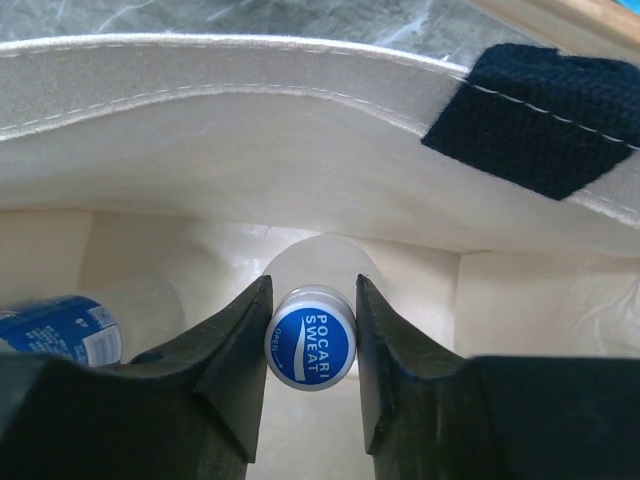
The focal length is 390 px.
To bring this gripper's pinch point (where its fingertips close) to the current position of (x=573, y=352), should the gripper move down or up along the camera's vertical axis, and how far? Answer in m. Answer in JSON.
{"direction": "down", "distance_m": 0.025}

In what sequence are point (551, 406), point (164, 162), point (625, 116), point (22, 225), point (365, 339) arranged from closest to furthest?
1. point (551, 406)
2. point (625, 116)
3. point (365, 339)
4. point (164, 162)
5. point (22, 225)

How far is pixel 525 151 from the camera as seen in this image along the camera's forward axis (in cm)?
8.5

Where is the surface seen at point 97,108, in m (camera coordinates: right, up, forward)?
(-0.057, 0.032, 0.095)

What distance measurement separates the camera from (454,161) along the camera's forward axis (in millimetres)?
111

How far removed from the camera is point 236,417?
3.58 inches

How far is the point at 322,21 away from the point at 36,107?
0.286 meters

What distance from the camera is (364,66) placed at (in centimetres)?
8.1

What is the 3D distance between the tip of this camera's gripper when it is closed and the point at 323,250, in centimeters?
17.9

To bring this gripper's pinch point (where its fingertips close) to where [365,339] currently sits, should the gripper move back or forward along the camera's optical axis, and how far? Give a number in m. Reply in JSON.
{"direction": "back", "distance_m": 0.045}

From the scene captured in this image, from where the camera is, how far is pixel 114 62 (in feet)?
0.275

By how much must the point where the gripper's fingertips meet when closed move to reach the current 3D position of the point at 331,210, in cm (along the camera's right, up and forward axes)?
(0.8, 3.6, 9.9)

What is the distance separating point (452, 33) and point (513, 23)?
1.89 inches

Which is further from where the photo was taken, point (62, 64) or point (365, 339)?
point (365, 339)

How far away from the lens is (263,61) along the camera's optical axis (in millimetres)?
85

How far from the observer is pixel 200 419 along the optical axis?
6.7 centimetres

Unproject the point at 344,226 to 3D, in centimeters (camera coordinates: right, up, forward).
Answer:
(1.2, 0.8, 29.1)

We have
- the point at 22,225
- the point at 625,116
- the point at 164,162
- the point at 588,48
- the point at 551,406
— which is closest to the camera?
the point at 551,406

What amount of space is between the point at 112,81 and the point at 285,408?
0.989 feet

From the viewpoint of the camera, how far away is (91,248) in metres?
0.321

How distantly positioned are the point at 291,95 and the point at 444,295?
10.36 inches

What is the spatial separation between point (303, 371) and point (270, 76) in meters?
0.083

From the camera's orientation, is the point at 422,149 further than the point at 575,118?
Yes

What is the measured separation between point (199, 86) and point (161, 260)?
0.269 meters

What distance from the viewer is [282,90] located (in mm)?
94

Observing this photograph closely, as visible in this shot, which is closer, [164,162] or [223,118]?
[223,118]

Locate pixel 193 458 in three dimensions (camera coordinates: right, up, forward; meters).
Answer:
(-0.024, -0.040, 0.070)
